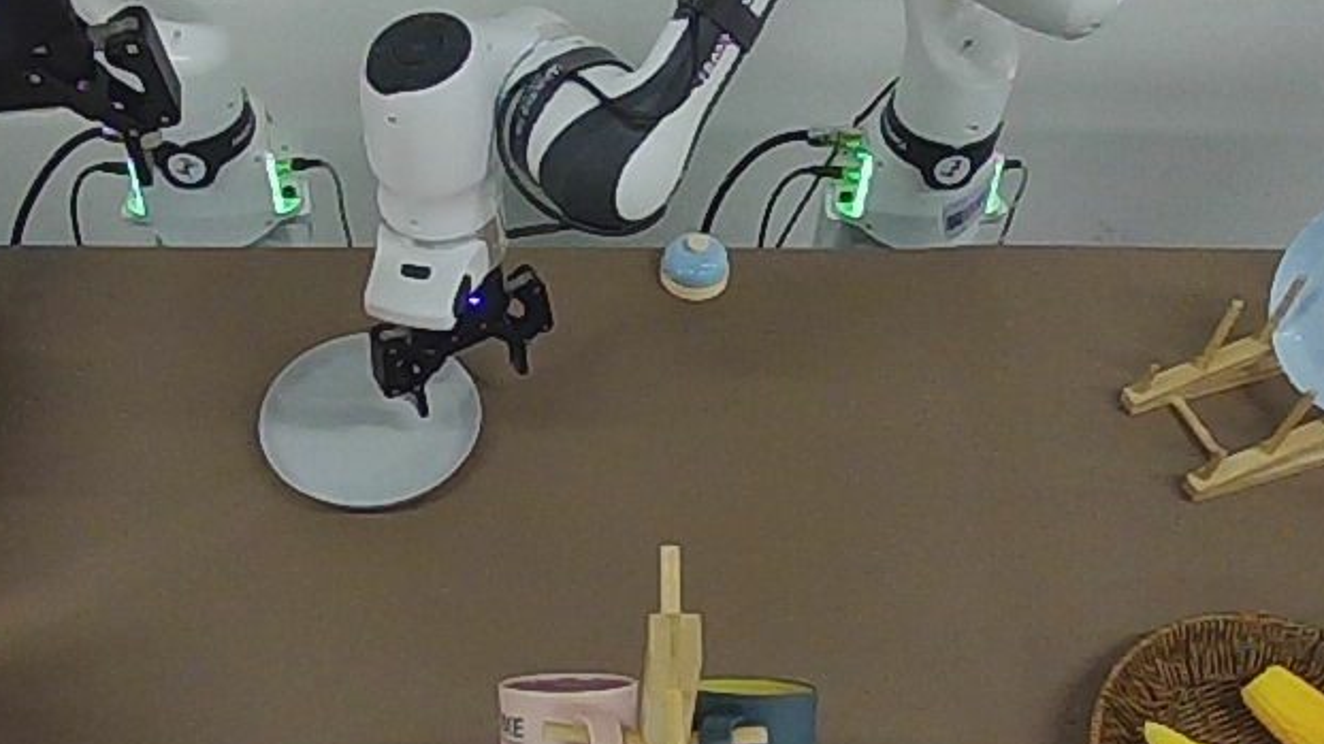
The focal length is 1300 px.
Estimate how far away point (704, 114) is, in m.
0.861
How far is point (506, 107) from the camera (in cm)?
86.8
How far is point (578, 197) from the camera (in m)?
0.843
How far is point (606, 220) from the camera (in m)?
0.861
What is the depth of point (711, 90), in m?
0.853
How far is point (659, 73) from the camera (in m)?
0.826
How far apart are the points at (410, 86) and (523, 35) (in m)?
0.098
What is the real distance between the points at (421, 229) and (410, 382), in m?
0.181
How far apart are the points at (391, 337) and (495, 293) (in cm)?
9.1
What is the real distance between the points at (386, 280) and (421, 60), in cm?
16.1
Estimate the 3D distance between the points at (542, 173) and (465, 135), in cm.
5.7
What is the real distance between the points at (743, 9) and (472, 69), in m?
0.176
